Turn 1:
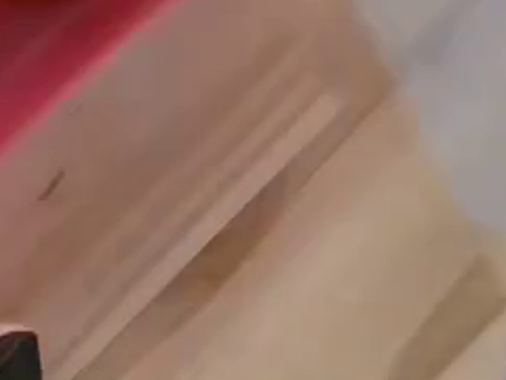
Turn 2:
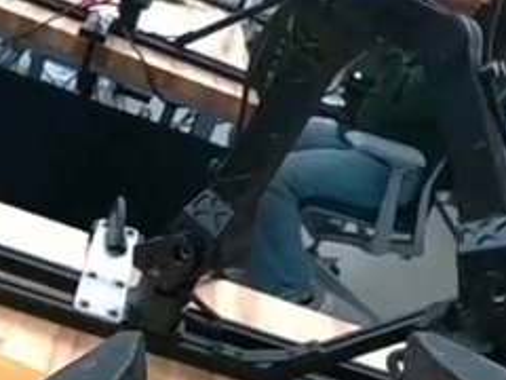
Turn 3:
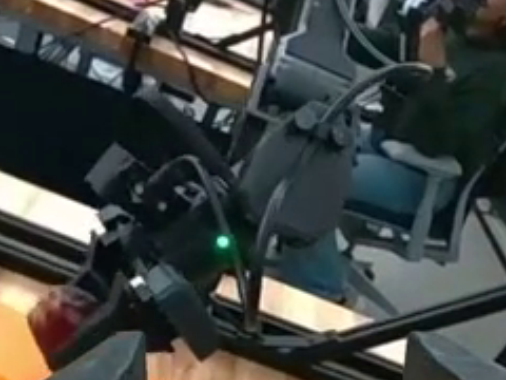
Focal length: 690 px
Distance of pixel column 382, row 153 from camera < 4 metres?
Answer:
yes
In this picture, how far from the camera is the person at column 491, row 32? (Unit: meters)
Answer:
~1.985 metres
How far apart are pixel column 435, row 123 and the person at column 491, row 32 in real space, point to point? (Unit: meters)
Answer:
~0.298 metres
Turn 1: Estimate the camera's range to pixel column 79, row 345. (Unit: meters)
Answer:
~0.218 metres
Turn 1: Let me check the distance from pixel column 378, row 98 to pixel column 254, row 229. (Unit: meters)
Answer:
~0.072 metres
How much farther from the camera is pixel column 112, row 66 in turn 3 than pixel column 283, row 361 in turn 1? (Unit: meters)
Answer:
1.406 metres
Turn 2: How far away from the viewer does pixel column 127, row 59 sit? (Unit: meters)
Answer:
~1.593 metres
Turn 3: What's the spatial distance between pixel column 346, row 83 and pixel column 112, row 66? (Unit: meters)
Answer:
~1.263 metres
